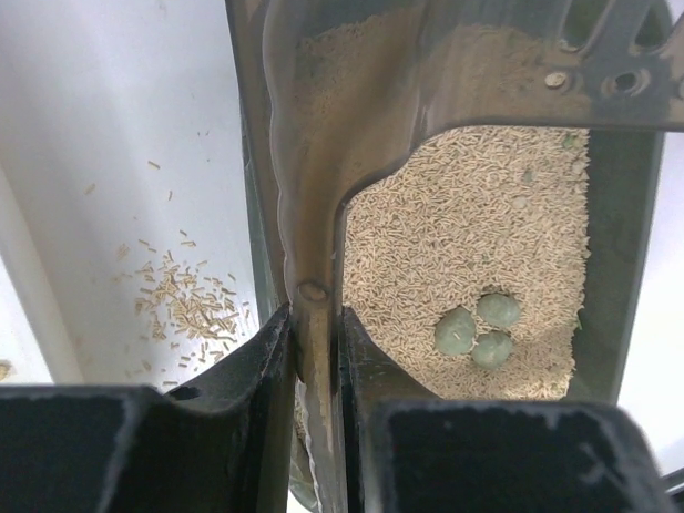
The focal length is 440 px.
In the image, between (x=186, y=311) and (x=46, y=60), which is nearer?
(x=46, y=60)

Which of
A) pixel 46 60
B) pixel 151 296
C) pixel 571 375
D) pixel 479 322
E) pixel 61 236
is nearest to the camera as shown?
pixel 46 60

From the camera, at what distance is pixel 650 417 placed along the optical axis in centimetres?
43.7

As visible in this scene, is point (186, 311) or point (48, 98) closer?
point (48, 98)

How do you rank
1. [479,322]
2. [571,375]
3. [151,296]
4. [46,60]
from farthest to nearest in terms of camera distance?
[571,375] → [479,322] → [151,296] → [46,60]

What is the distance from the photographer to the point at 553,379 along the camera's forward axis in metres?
0.353

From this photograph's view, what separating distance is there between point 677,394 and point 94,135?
22.13 inches

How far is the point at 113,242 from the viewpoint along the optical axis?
269mm

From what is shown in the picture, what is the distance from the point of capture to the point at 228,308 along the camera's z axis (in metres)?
0.299

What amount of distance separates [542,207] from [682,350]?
0.846ft

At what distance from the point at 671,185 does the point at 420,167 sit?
23.5cm

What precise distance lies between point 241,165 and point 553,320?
0.854 ft

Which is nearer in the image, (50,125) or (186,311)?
(50,125)

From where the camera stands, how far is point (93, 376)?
0.953ft

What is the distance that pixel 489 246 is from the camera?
30.6 centimetres

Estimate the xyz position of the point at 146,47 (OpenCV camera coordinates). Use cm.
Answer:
(-11.0, -11.8, 24.3)

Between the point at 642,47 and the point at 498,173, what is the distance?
0.142 meters

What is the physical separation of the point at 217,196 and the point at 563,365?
0.298 m

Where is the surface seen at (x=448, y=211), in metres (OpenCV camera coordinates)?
(0.072, -0.031, 0.295)

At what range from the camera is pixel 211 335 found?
0.990 ft

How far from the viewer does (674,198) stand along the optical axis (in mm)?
363

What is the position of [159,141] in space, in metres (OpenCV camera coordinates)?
(-0.110, -0.069, 0.259)

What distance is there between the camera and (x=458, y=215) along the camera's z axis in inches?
11.68
